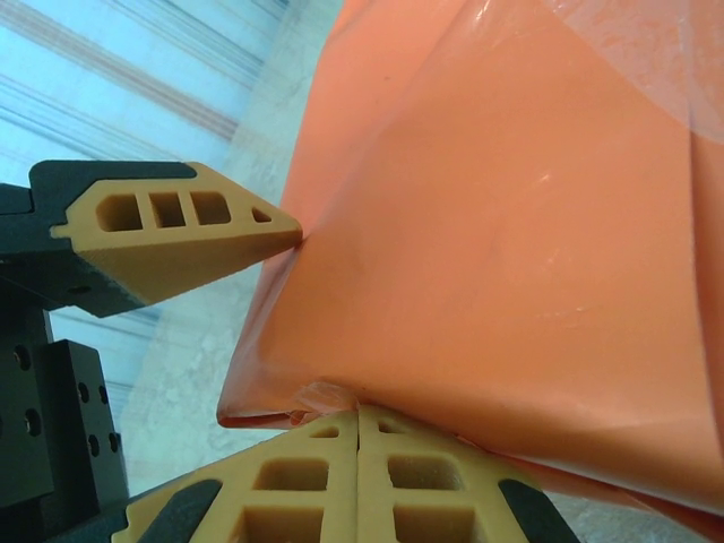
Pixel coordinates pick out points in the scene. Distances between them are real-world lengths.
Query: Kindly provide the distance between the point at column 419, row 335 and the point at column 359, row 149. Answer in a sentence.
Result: The straight-line distance between the point at column 419, row 335 and the point at column 359, row 149 is 7.4 cm.
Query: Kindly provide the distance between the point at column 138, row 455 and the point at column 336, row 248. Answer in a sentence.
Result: The straight-line distance between the point at column 138, row 455 and the point at column 336, row 248 is 47.2 cm.
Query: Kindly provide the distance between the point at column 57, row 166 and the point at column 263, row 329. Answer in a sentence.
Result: The straight-line distance between the point at column 57, row 166 and the point at column 263, row 329 is 6.6 cm.
